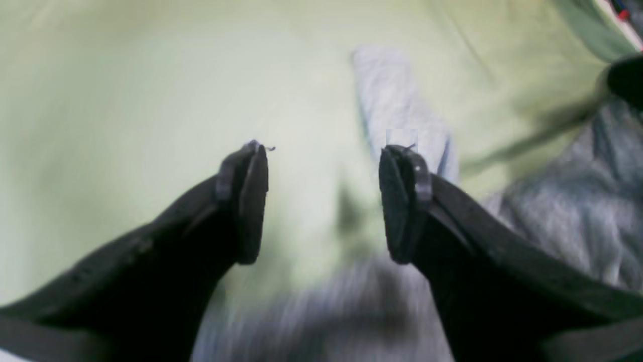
the spot at (118, 232) to the sleeve at pixel (396, 110) dist: 20.3 cm
the spot at (95, 170) to the spot at (158, 227) dist: 13.7 cm
the spot at (13, 162) to the spot at (572, 89) dist: 44.7 cm
the spot at (582, 76) to the spot at (185, 154) dist: 38.1 cm
the spot at (158, 227) vs the sleeve at pixel (396, 110) farther: the sleeve at pixel (396, 110)
the spot at (13, 162) distance from viewpoint: 15.5 cm
camera depth of the spot at (572, 89): 26.6 cm
